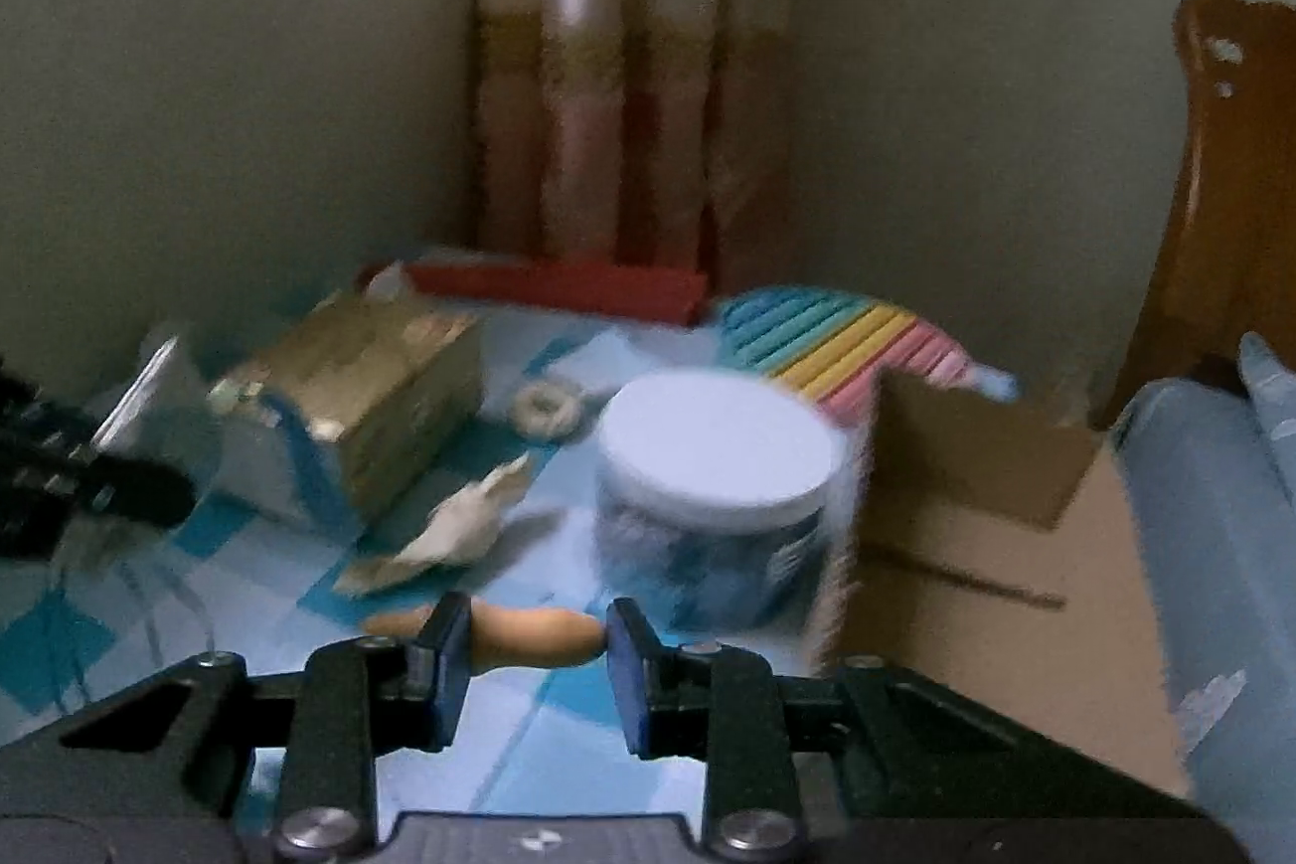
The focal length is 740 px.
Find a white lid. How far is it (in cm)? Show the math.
Pixel: (702, 448)
Endpoints: (604, 411), (827, 491)
Apparent size = √((827 − 604)² + (491 − 411)²) = 237 px
Real size ≈ 9.3 cm
Distance = focal length × real size / apparent size = 740 × 9.3 / 237 = 29.0 cm
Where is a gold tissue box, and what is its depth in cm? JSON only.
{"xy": [381, 377], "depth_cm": 33.1}
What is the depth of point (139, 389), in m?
0.187
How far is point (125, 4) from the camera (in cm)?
32.3
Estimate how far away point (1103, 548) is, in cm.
25.6
